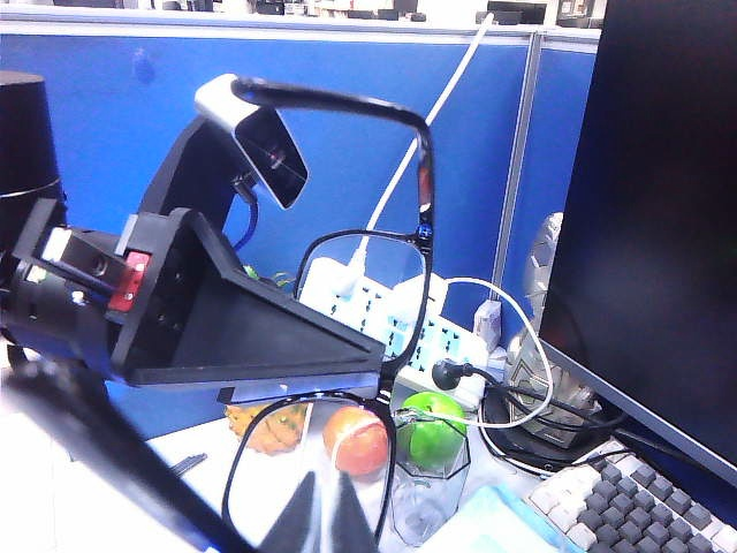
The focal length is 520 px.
* **farther one between point column 576, row 115 and point column 508, row 323:** point column 508, row 323
* **point column 403, row 459 depth:** 58.1 centimetres
* **point column 500, row 509 depth from viewpoint:** 50.7 centimetres
